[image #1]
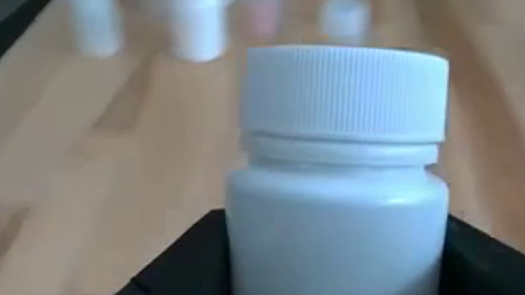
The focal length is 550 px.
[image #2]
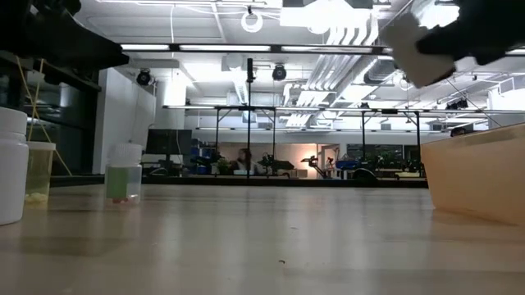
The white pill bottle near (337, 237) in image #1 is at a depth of 0.08 m.
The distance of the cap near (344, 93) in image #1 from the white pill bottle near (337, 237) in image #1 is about 0.02 m.
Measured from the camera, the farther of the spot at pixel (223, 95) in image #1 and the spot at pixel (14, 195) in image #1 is the spot at pixel (223, 95) in image #1.
